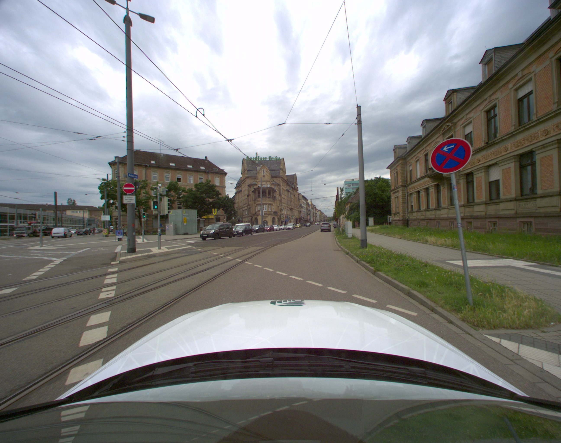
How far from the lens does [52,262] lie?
9091mm

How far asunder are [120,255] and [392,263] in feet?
42.5

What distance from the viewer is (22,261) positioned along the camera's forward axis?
9492mm

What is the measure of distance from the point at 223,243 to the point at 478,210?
2070cm

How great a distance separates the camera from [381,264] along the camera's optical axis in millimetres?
6618

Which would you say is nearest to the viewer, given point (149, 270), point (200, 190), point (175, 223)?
point (149, 270)

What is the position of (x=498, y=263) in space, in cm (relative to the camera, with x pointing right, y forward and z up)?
(650, 638, -131)

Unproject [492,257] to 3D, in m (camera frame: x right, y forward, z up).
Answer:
(7.24, 7.30, -1.29)

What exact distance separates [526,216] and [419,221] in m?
15.7

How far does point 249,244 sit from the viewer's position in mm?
15551

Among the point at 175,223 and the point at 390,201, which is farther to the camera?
the point at 390,201

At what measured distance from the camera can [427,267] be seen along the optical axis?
6.13 meters

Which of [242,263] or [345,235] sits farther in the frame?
[345,235]

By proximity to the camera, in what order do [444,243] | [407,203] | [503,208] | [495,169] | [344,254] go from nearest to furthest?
[344,254] → [444,243] → [503,208] → [495,169] → [407,203]

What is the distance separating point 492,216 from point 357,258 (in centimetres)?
1395

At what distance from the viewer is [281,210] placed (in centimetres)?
7642

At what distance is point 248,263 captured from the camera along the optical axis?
795 centimetres

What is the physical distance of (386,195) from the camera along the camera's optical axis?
1781 inches

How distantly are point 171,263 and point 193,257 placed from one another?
5.36 ft

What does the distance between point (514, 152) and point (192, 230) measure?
37.9 m

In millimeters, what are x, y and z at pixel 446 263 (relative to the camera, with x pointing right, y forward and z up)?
(5196, 6746, -1375)

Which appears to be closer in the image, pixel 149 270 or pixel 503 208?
pixel 149 270

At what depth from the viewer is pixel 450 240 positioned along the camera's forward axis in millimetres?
10866
